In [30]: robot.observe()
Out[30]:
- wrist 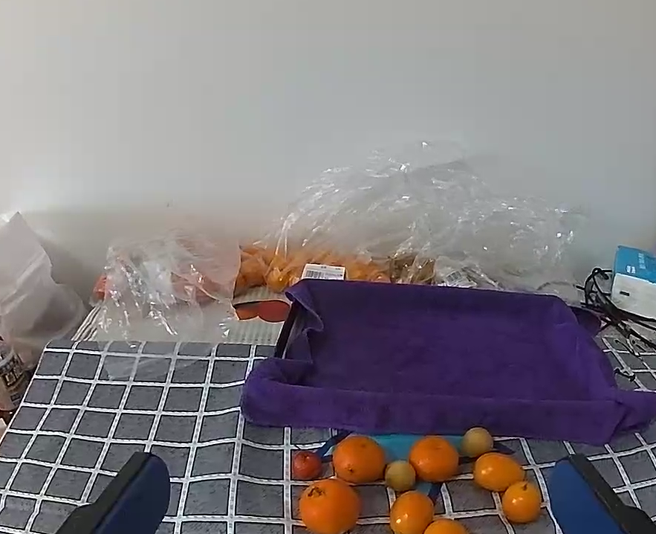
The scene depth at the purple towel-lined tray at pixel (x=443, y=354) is 47.8 centimeters.
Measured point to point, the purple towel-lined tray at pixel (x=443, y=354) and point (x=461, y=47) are 42.7 centimeters apart.
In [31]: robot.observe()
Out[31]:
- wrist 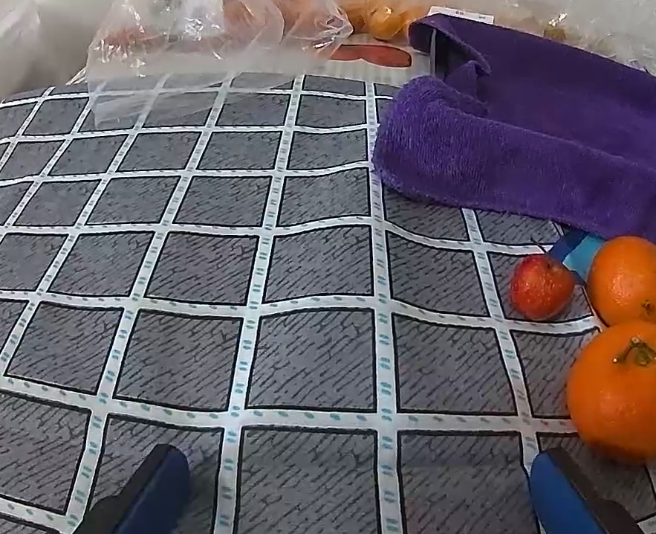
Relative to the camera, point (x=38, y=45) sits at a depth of 37.6 centimeters.
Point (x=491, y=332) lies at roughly 14.3 centimeters from the camera.
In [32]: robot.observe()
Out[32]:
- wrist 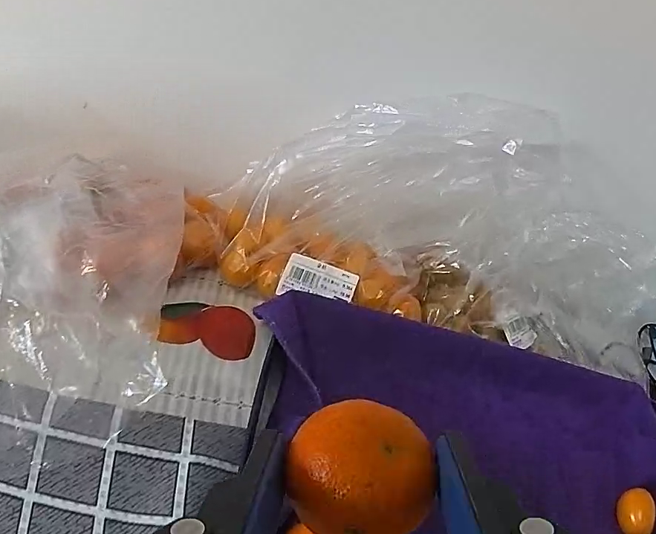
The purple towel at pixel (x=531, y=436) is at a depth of 30.3 centimeters.
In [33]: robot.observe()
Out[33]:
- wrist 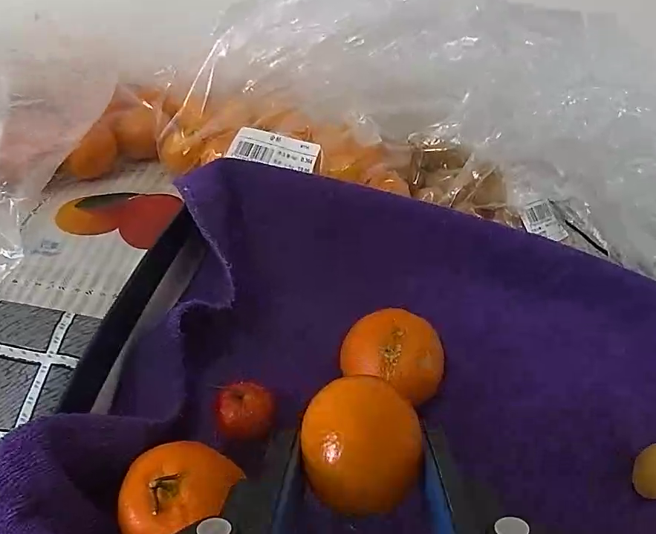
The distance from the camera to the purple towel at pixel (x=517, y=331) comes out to 22.5 centimeters.
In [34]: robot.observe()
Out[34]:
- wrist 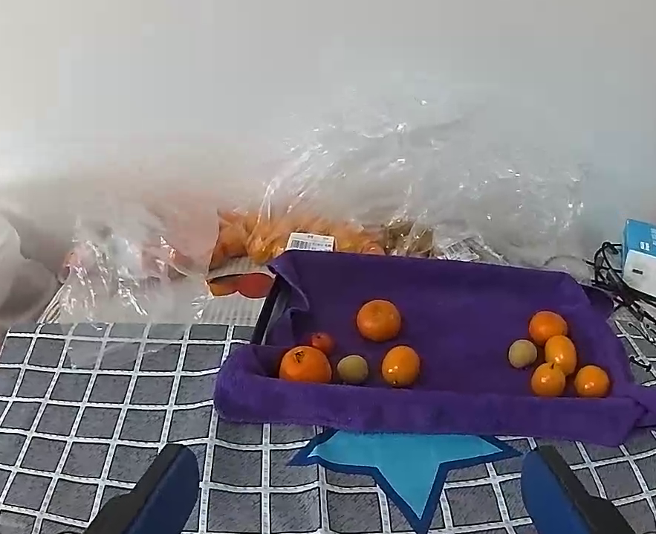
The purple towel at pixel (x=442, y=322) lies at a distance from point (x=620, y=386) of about 18.9 centimeters.
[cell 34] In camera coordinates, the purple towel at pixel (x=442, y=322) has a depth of 44.9 centimeters.
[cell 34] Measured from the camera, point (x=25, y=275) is 55.8 centimeters away.
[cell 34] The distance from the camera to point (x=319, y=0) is 50.4 centimeters.
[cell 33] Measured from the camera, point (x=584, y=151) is 29.3 centimeters away.
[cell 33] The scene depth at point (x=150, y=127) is 29.1 centimeters.
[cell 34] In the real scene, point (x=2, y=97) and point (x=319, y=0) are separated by 47.9 centimeters, point to point.
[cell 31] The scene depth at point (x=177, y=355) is 13.4 centimeters.
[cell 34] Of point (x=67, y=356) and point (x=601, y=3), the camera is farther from point (x=601, y=3).
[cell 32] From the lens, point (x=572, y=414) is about 32.9 centimeters away.
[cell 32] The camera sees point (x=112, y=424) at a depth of 22.6 centimeters.
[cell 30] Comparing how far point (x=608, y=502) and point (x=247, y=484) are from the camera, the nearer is point (x=608, y=502).
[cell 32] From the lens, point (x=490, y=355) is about 32.6 centimeters away.
